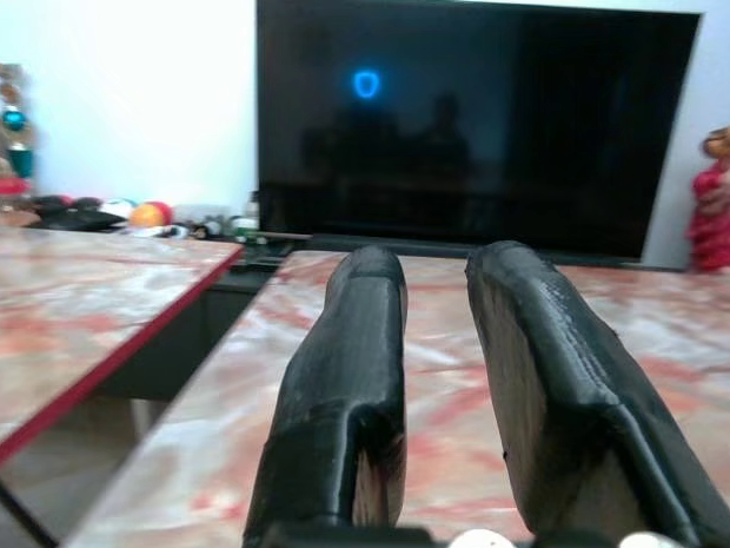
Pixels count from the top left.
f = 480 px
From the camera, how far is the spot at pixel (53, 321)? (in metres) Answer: About 0.521 metres.
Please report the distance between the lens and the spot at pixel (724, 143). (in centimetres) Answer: About 113.6 centimetres.
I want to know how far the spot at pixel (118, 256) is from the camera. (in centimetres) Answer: About 79.7 centimetres.
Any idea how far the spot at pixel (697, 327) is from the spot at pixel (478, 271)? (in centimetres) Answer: About 64.2 centimetres.
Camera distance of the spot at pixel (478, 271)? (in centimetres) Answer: About 8.9 centimetres.
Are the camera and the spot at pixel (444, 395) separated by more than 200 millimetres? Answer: Yes.
